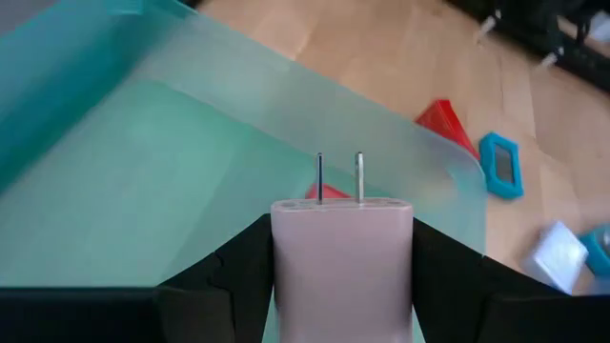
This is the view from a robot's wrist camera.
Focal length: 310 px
(1) What's the z-distance of the pale pink plug cube at [340, 259] from the camera?
Solution: Its depth is about 0.083 meters.
(2) how far away is the pale pink plug cube at [340, 259] from point [493, 13]
Solution: roughly 0.486 meters
(3) Relative to the camera, is point [78, 125] farther off than point [397, 305]?
Solution: Yes
(4) Give the depth of point [566, 131] relative to the camera.
Solution: About 0.383 meters.
(5) What distance separates point [566, 131] from point [207, 196]?
Solution: It's about 0.436 meters.
(6) Distance from point [78, 125] to point [318, 312]?
Solution: About 0.195 meters apart.
(7) Check whether the distance from the camera to point [493, 13] exceeds 0.2 meters.
Solution: Yes
(8) From this vantage point, how far off is point [207, 196]?
Solution: It's roughly 0.200 meters from the lens.
